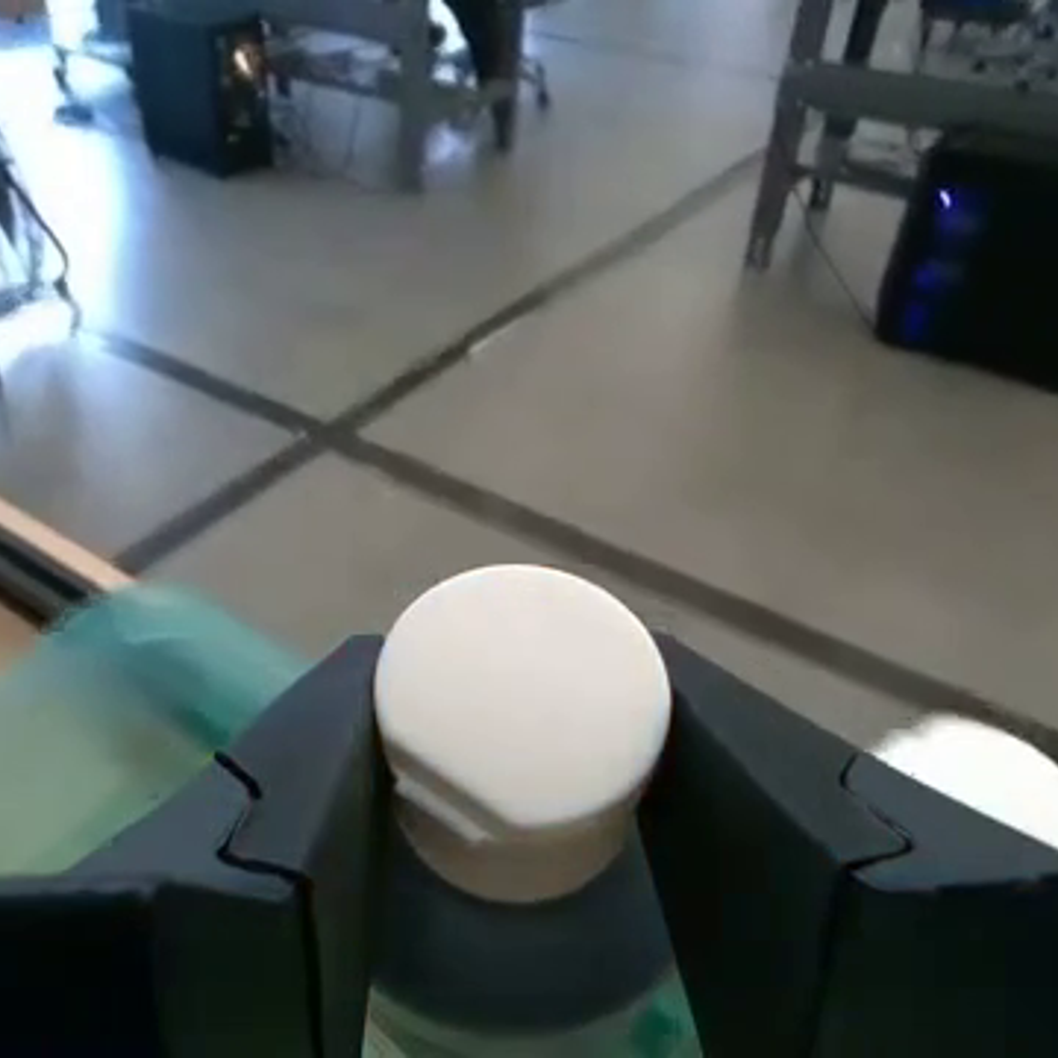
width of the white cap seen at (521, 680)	2.5 cm.
